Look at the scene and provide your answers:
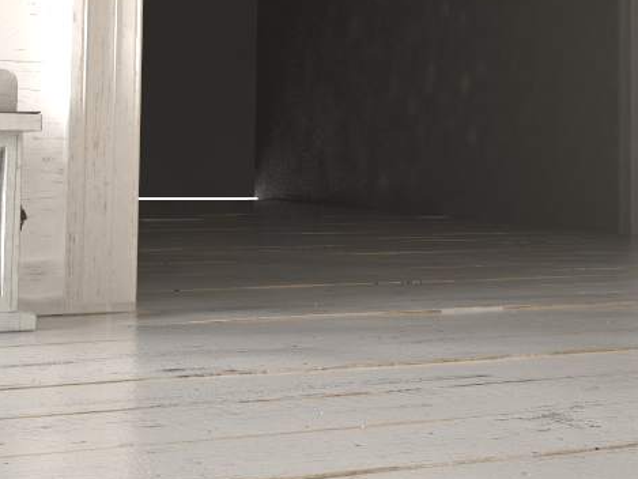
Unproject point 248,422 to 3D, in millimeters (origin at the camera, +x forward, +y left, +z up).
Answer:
(1219, 68, -178)

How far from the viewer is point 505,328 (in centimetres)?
189

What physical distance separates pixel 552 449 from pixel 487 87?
4.44 metres

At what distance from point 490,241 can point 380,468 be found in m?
3.02

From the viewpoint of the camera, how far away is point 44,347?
5.52 ft

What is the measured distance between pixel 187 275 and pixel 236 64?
19.5 feet

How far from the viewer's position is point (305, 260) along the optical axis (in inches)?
125

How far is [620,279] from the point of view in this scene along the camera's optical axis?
2.69 m

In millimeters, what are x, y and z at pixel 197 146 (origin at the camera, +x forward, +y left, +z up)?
(8456, 844, 654)

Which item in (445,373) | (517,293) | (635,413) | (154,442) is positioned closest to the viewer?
(154,442)

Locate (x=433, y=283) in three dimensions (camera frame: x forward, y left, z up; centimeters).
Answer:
(258, -24, -9)

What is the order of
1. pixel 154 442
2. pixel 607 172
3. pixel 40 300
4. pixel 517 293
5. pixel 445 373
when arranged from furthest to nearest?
pixel 607 172, pixel 517 293, pixel 40 300, pixel 445 373, pixel 154 442

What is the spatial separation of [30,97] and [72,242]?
269 mm

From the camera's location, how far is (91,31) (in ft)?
7.04

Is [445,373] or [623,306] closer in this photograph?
[445,373]

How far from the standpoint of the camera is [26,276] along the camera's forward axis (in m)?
2.16

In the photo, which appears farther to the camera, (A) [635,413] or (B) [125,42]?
(B) [125,42]

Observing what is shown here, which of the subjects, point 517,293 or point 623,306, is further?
point 517,293

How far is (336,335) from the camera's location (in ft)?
5.91

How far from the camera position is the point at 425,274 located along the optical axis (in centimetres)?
279

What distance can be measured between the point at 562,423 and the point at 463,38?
459 centimetres

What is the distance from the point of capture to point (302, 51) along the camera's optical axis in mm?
7663

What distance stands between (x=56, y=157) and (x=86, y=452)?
117 cm
